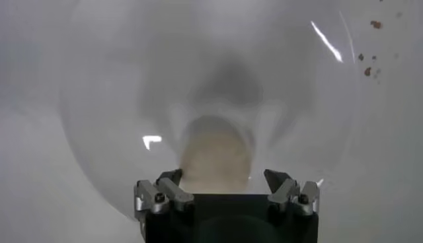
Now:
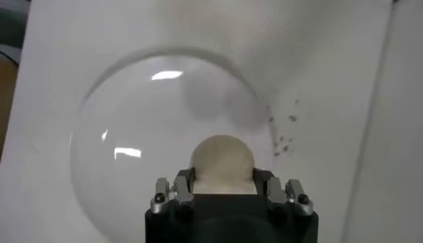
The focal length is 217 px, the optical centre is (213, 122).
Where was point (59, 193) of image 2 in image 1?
[61, 165]
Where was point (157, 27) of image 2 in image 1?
out of view
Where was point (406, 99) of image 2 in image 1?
out of view
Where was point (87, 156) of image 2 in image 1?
[88, 106]
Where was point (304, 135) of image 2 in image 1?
[393, 49]
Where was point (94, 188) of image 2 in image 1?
[106, 153]
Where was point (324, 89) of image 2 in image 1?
out of view
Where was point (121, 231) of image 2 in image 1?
hidden
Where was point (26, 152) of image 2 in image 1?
[3, 113]
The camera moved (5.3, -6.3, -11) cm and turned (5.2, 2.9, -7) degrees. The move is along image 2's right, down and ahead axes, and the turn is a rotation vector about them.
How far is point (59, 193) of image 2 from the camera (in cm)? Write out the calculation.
Same point in image 1: (61, 165)
Lens distortion: small
Without the rotation = (61, 165) rotated by (-5.2, -2.9, 7) degrees = (35, 167)
Disparity in y = 167 - 193 = -26 px
Pixels from centre = 167 - 122 = 45 px
Depth = (focal length · move down - pixels from centre · move ahead) / disparity = (217 · (-6.3) - 45 · (-11)) / (-26) = (-1367.1 - (-495)) / (-26) = -872.1 / (-26) = 33.5 cm
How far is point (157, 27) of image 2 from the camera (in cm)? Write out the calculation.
Same point in image 1: out of view, so can't triangulate
Depth by eye ≈ 34.6 cm
